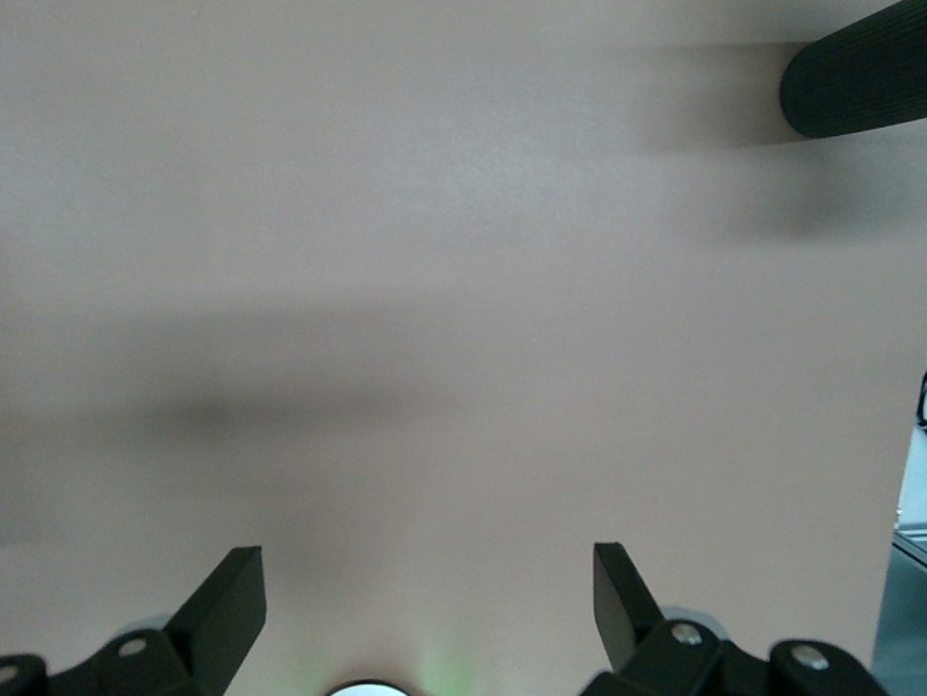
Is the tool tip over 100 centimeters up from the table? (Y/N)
N
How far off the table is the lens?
Approx. 59.6 centimeters
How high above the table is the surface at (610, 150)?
Approx. 0.0 centimeters
